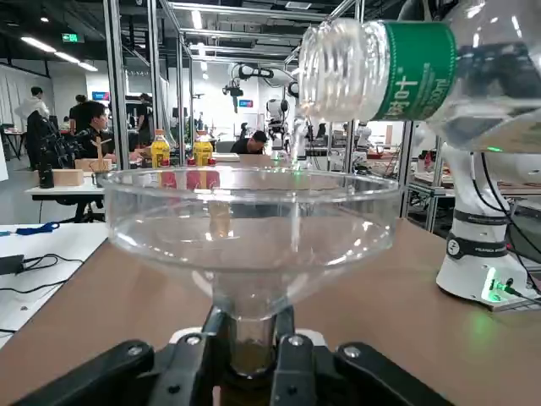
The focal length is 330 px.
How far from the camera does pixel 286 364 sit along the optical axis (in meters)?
0.093

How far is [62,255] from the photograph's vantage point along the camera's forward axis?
38.83 inches

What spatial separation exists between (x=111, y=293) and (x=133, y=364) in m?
0.775

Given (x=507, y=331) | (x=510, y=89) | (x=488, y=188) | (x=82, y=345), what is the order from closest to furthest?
(x=510, y=89), (x=82, y=345), (x=507, y=331), (x=488, y=188)

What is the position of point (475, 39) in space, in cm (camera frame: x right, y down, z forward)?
(12.8, -10.6, 20.5)

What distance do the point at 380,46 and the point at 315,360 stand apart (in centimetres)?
19.7

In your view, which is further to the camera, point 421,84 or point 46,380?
point 46,380

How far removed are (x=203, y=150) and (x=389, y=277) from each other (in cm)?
70.6

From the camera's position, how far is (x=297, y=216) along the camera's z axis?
97 mm

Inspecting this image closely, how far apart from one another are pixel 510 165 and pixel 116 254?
1.036 metres

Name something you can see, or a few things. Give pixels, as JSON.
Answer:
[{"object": "clear round plastic funnel", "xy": [249, 229]}]

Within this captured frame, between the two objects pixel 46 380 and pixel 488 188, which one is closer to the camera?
pixel 46 380

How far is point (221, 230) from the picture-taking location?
97mm

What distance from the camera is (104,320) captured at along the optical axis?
66.6cm

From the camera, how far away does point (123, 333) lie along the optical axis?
2.058 ft

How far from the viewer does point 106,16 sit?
1.154 m

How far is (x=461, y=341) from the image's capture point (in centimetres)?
61.9

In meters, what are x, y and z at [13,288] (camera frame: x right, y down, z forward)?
(-0.626, 0.195, 0.788)
